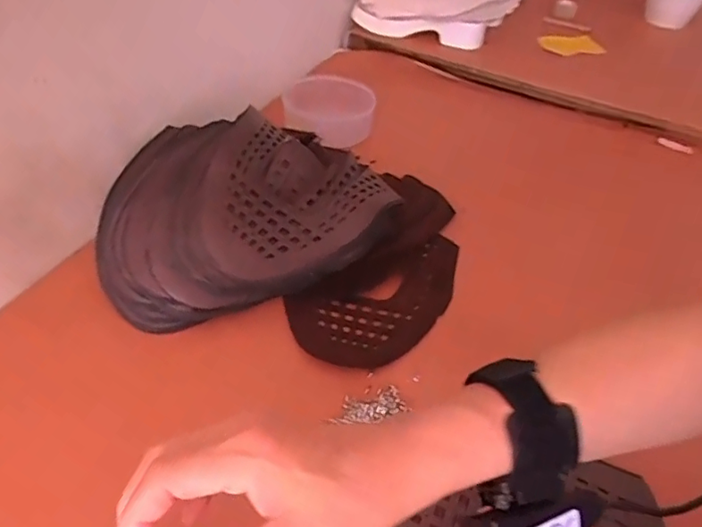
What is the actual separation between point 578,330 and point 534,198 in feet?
2.182

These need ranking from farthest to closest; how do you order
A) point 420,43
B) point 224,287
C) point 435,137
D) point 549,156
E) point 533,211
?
point 533,211 > point 549,156 > point 435,137 > point 420,43 > point 224,287

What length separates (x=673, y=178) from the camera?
138.8 cm

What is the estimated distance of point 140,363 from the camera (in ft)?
1.874

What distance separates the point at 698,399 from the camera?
0.277 metres

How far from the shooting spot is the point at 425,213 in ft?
2.283

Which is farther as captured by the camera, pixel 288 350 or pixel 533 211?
pixel 533 211

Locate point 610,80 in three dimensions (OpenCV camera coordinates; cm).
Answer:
(49.9, -35.2, 106.3)

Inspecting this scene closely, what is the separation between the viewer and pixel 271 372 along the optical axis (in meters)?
0.565

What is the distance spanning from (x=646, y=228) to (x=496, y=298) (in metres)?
0.495

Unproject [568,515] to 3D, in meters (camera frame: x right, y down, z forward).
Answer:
(0.112, 0.130, 0.285)

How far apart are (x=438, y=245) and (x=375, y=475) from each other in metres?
0.454

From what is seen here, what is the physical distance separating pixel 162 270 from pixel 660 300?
5.506 feet

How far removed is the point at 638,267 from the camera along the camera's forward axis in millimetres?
1651

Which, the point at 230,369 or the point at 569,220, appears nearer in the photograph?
the point at 230,369

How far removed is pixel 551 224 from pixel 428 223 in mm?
961

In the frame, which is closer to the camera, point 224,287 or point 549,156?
point 224,287

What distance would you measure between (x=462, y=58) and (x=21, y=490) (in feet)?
2.669

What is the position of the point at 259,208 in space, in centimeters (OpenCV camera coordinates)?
(-9.4, -5.6, 56.7)

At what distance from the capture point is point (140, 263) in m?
0.535

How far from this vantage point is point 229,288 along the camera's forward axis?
54.6cm

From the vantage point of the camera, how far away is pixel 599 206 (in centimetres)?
144.1

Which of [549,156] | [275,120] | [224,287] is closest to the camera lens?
[224,287]
